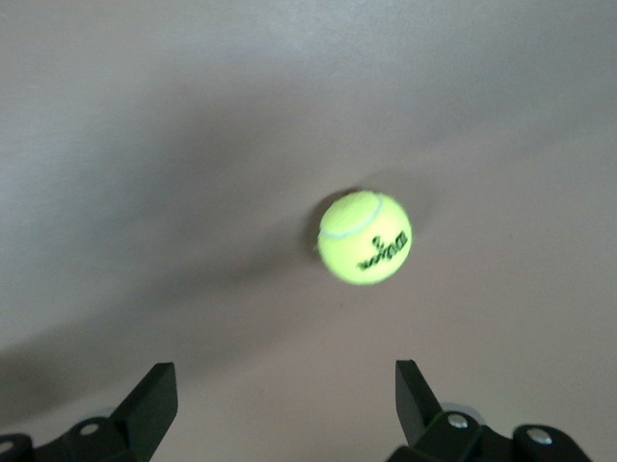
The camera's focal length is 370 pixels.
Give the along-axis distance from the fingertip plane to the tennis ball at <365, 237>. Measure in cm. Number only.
9.2
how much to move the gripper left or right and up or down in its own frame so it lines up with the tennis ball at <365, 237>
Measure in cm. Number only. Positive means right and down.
[4.9, -4.6]
